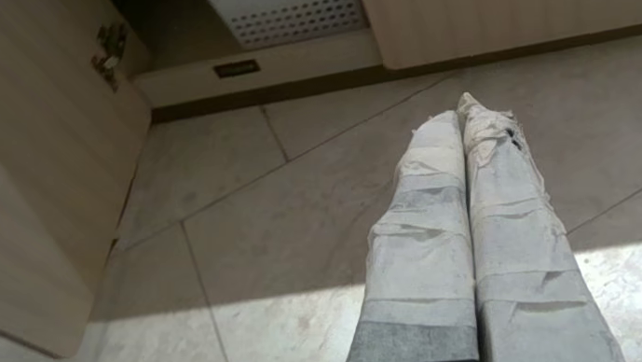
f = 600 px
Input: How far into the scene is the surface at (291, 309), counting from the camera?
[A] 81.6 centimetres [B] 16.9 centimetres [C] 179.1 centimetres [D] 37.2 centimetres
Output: [A]
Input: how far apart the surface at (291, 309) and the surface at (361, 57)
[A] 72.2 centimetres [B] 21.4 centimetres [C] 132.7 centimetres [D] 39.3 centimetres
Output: [D]
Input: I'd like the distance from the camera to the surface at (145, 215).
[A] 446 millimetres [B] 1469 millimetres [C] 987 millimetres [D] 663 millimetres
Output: [C]
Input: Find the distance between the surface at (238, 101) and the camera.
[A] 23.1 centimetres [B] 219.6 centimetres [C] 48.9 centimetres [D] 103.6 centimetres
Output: [D]
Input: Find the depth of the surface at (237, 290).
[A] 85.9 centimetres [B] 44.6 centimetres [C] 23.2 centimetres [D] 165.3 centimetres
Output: [A]
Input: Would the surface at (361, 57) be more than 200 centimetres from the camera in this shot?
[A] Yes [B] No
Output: [B]
